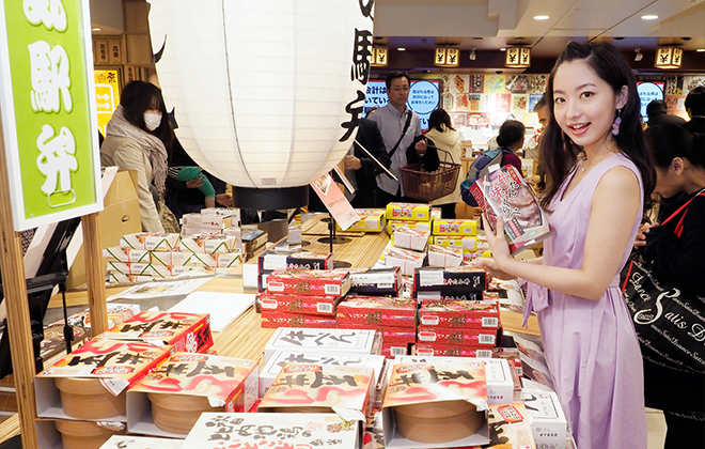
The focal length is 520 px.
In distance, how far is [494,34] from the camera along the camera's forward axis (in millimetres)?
7355

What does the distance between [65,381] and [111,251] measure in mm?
1684

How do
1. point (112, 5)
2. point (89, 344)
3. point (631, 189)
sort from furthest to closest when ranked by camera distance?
point (112, 5) > point (631, 189) > point (89, 344)

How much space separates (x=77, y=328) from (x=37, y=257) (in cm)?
43

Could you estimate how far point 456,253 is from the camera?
2.43 m

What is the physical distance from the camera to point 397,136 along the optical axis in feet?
15.3

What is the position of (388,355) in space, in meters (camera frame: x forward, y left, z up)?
(1.59, -0.11, -0.40)

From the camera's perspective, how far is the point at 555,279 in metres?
1.42

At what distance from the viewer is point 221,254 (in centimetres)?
260

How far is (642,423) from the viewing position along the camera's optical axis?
4.98 feet

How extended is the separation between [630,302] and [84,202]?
6.53 ft

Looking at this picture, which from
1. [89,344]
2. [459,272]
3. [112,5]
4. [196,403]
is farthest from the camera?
[112,5]

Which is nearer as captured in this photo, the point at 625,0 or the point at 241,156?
the point at 241,156

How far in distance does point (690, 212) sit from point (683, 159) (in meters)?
0.35

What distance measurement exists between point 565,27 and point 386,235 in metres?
5.05

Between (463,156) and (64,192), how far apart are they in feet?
27.7

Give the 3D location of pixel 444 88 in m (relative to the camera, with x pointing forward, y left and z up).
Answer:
(10.67, -1.90, 2.81)

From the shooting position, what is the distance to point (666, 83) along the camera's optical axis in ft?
34.1

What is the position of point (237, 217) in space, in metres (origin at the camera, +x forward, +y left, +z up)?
(3.25, 0.72, 0.04)

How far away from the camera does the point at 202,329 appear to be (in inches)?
51.9

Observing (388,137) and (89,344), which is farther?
(388,137)

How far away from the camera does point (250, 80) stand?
49.3 inches

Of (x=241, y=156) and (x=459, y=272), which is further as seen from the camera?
(x=459, y=272)
